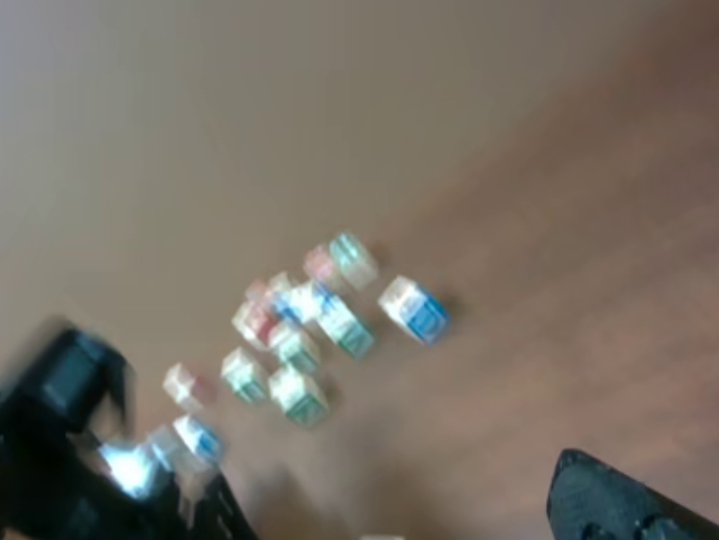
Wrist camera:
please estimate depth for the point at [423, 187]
635 millimetres.
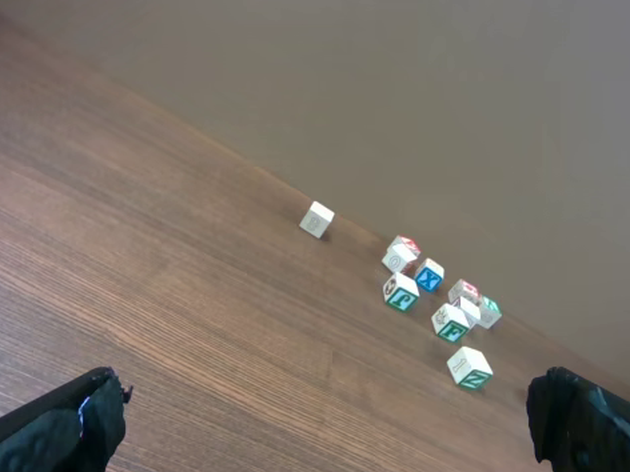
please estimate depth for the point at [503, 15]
503 millimetres.
